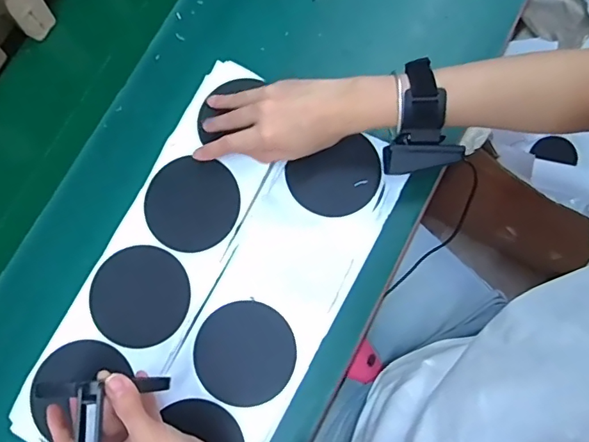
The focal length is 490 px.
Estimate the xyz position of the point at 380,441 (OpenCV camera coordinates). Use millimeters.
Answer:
(73, 186, 412)

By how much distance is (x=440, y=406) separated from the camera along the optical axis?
1.137ft

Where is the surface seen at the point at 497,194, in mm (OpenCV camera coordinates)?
(387, -51, 929)

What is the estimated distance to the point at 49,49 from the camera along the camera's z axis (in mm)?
565

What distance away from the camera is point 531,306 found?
0.326 meters

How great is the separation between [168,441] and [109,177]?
0.281 m

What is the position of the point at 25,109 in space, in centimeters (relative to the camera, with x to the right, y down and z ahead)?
(-31.3, -12.9, 56.8)

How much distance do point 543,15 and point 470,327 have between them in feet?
1.981

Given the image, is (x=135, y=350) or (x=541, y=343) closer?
(x=541, y=343)

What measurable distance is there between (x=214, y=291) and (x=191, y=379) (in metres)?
0.083

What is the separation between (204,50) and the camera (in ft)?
1.766

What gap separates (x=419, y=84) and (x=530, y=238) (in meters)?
0.710

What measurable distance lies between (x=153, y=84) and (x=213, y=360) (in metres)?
0.301

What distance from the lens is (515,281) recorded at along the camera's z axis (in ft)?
3.773

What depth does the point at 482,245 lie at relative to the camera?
1158 millimetres

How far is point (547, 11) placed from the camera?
33.82 inches

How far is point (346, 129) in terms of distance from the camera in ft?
1.435

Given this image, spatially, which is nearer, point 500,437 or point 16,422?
point 500,437

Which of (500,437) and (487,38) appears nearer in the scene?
(500,437)

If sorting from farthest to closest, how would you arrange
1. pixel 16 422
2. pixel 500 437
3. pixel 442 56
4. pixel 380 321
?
pixel 380 321, pixel 442 56, pixel 16 422, pixel 500 437

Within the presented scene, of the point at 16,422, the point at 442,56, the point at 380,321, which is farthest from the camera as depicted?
the point at 380,321

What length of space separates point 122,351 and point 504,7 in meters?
0.543

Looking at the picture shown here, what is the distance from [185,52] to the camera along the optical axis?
53.9 cm
